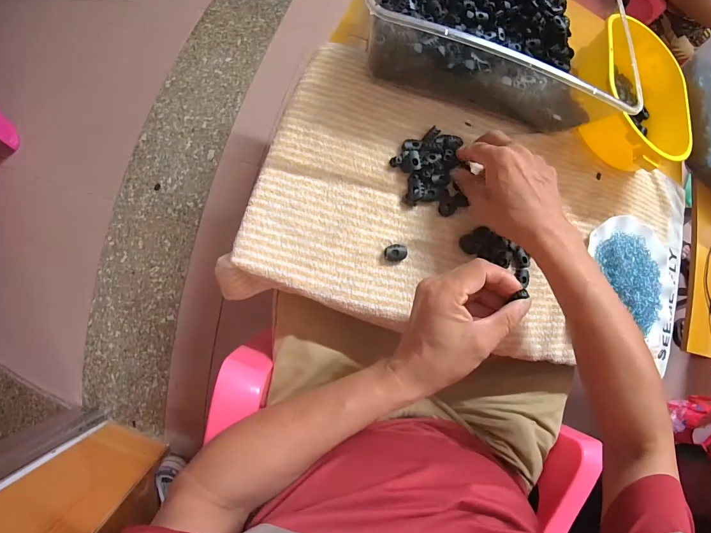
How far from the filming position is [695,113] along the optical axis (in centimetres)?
46.1

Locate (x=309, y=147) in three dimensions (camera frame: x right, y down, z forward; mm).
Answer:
(-51, -123, 396)

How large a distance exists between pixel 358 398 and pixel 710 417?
129.5cm

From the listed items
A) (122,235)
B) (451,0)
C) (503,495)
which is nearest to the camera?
(503,495)

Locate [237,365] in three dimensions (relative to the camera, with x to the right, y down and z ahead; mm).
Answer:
(-123, 101, 381)

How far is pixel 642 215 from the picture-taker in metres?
0.45

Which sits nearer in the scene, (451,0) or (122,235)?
(451,0)

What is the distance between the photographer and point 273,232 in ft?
1.25

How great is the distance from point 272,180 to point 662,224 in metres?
0.55

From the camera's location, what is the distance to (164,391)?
802 mm

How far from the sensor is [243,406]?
0.36 metres

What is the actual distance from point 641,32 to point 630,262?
1.263 ft

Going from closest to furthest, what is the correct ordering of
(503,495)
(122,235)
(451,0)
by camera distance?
(503,495) → (451,0) → (122,235)

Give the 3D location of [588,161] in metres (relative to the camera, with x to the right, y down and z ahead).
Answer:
(0.308, -0.141, 0.445)

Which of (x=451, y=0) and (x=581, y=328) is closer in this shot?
(x=581, y=328)

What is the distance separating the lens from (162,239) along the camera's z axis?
2.749ft

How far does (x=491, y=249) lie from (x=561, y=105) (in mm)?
194

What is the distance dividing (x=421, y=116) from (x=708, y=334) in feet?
2.04

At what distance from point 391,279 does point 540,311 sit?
0.18 metres

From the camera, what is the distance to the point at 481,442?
43.4cm

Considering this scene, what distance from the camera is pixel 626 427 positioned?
0.28 metres

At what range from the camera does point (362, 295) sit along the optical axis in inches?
15.32
